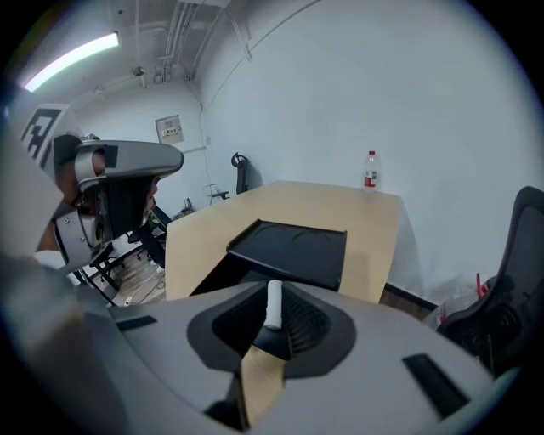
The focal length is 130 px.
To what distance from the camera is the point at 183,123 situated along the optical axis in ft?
5.729

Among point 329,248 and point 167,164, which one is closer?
point 167,164

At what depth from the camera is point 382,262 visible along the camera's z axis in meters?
0.255

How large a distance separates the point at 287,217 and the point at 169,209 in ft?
8.561

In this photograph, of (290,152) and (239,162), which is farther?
(239,162)

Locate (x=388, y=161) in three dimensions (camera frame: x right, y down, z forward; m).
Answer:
(0.602, -0.293, 0.512)

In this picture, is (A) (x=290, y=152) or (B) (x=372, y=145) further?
(A) (x=290, y=152)

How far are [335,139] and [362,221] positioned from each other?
1.838 ft

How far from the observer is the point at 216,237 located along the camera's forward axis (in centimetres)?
49.4

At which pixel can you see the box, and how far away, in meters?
[293,247], 0.268 meters

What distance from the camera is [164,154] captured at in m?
0.094

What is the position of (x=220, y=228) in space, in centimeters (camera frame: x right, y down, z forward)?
(-23.9, 5.2, 55.1)

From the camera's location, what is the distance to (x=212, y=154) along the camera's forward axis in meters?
2.069

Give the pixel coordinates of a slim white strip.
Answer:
(274, 302)

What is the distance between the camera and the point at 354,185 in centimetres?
71.5

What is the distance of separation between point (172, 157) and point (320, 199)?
651 millimetres

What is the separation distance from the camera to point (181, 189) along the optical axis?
214.4 centimetres

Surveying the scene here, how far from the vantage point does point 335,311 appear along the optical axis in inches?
2.59

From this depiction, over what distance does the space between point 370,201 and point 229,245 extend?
0.640 metres
